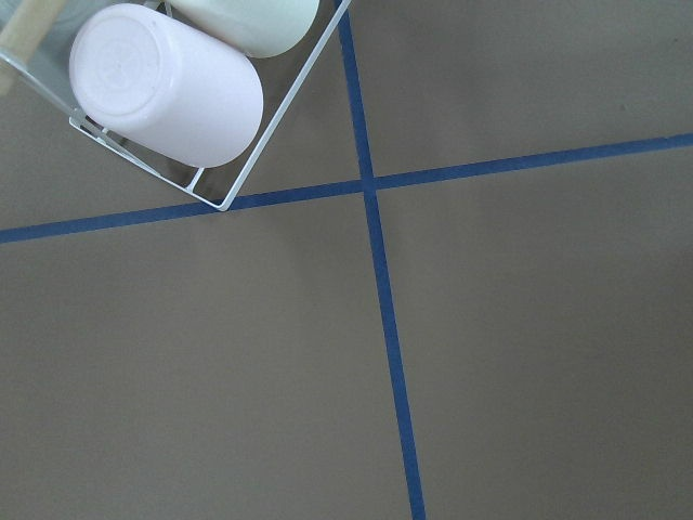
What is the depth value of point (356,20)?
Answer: Roughly 40.1 cm
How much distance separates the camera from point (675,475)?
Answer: Roughly 37.3 cm
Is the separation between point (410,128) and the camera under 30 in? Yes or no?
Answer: Yes
